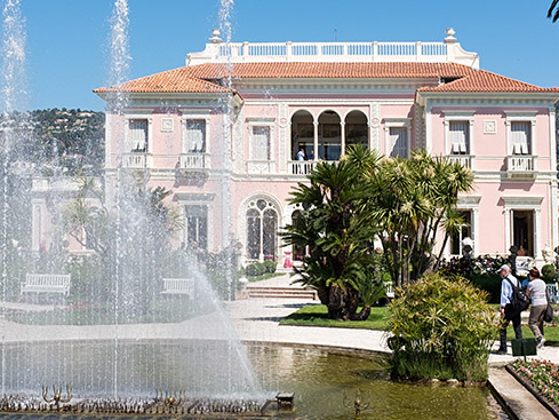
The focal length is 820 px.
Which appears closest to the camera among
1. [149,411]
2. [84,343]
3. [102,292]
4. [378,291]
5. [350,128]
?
[149,411]

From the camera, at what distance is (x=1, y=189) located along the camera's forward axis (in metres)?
29.7

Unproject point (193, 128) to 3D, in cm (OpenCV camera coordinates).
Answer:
(-379, -359, 3589)

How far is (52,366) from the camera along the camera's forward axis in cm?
1192

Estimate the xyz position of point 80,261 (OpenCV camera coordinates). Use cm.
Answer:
(-726, 188, 2936)

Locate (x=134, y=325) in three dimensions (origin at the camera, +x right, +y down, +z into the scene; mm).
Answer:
(-3223, 2563, 17929)

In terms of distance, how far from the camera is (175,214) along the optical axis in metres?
30.0

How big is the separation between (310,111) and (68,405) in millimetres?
30293

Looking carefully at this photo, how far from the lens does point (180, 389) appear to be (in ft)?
33.2

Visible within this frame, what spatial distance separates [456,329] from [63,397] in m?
4.94

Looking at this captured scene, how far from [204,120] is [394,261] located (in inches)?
614

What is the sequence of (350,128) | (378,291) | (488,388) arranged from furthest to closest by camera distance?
(350,128)
(378,291)
(488,388)

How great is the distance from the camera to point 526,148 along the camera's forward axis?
36575mm

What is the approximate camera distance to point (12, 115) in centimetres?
1748

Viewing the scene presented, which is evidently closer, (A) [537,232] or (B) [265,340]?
(B) [265,340]

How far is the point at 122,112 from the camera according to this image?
3575cm

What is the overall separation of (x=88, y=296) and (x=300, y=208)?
40.6 ft

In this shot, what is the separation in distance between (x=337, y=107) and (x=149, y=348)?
83.5ft

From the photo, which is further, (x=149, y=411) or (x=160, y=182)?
(x=160, y=182)

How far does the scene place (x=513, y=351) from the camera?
11.2m

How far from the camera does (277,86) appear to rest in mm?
37813

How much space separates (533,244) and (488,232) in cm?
205
